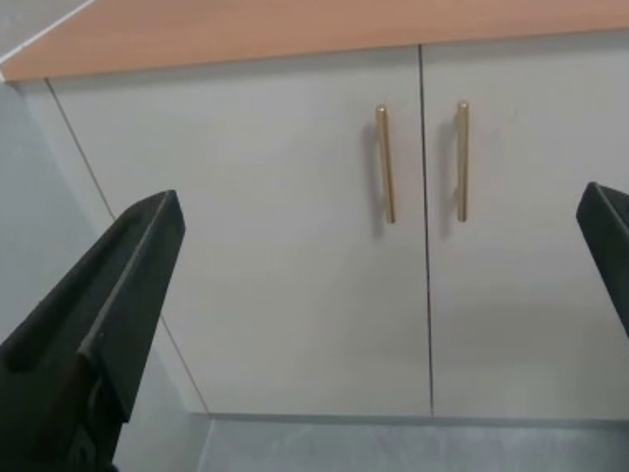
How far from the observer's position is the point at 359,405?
0.937 m

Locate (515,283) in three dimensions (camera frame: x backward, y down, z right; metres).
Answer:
(-0.708, 0.064, 0.272)

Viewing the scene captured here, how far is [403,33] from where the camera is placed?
0.508 metres

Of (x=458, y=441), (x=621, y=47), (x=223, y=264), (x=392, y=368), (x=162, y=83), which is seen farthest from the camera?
(x=458, y=441)

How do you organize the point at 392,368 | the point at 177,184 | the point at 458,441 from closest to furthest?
the point at 177,184, the point at 392,368, the point at 458,441

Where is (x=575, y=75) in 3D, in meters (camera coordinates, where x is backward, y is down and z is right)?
(-0.513, -0.160, 0.259)

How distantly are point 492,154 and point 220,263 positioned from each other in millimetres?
385

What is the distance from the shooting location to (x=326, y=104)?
56.8 cm

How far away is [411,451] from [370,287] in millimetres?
430

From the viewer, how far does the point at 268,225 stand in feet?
2.255

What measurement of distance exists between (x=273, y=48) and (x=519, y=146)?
283mm

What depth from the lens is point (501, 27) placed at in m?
0.494

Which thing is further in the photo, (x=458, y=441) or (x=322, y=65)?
(x=458, y=441)

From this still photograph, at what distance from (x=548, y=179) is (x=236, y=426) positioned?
31.37 inches

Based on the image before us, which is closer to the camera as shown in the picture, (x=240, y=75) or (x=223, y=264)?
(x=240, y=75)

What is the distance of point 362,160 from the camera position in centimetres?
60.9

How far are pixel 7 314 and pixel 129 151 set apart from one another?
0.727ft

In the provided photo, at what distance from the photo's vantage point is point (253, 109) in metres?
0.582

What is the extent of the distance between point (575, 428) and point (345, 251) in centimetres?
62.2

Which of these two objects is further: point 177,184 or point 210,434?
point 210,434

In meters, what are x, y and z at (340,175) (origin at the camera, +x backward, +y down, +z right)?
(-0.626, -0.071, 0.031)

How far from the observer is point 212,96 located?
0.576 metres

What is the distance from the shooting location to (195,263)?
745 mm
